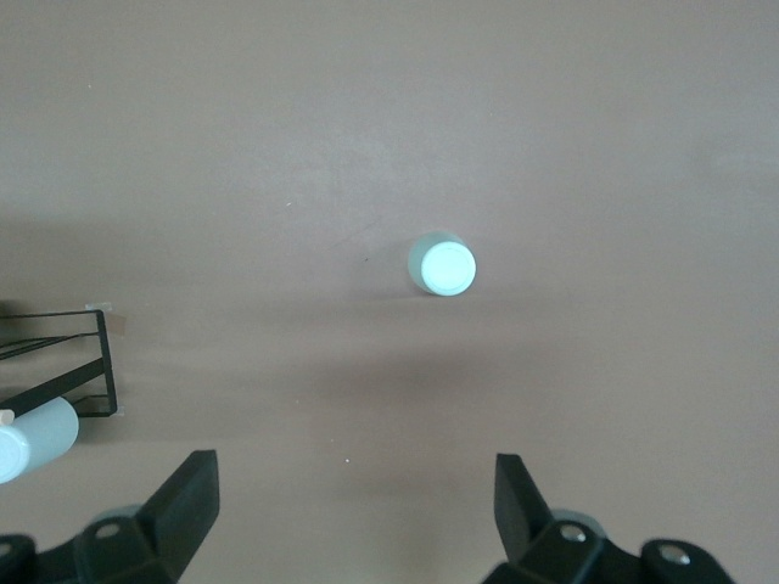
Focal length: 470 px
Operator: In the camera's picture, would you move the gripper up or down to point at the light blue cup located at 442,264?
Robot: up
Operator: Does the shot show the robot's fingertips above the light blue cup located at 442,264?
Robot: no
